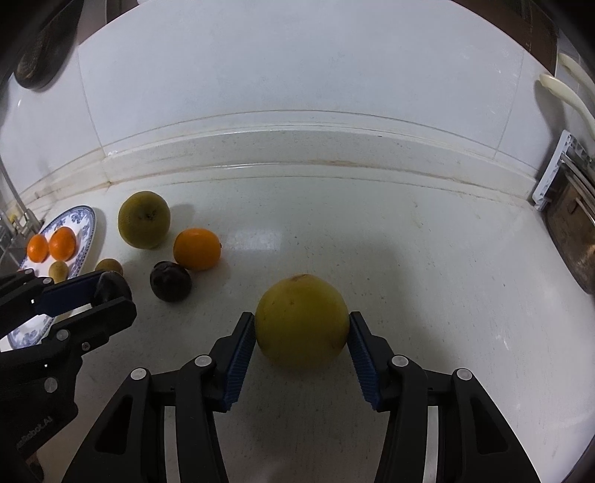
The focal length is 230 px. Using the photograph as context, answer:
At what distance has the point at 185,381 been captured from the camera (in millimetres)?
63

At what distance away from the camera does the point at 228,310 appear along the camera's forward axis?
0.14m

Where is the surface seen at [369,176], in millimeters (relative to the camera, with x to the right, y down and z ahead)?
(78, -90, 239)

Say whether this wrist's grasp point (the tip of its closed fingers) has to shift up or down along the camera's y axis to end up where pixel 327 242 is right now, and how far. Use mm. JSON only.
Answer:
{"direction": "up", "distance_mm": 47}

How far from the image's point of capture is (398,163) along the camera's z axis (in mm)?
243

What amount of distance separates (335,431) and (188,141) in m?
0.30

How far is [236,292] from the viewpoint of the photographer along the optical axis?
15.0cm

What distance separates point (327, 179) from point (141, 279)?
20.3cm

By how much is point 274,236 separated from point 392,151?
173mm

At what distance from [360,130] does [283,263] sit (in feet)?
0.57

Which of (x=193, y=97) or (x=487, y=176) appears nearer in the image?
(x=193, y=97)

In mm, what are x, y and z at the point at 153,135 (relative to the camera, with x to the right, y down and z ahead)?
(-190, -155, 222)

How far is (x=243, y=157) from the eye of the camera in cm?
24.5

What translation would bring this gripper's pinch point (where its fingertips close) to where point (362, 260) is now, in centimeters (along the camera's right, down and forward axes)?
(4.5, -3.3, 3.8)

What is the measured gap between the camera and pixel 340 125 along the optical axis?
0.22 meters

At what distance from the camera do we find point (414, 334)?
5.12 inches

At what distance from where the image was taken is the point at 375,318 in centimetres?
13.8

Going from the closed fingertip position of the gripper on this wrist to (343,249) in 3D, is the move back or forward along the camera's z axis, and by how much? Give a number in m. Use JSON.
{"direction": "forward", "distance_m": 0.045}

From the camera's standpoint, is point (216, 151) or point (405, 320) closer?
point (405, 320)

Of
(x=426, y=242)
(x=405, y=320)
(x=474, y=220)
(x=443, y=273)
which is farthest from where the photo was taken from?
(x=474, y=220)

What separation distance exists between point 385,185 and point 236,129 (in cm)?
17.8

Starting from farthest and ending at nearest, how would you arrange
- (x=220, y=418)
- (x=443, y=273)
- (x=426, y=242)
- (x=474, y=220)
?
1. (x=474, y=220)
2. (x=426, y=242)
3. (x=443, y=273)
4. (x=220, y=418)

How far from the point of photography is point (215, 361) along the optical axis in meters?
0.07

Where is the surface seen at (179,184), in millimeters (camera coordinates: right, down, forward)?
(-142, -84, 235)

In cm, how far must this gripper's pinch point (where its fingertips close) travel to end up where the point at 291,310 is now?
3.7

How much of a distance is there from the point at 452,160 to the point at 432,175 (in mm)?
37

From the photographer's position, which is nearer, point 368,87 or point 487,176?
point 368,87
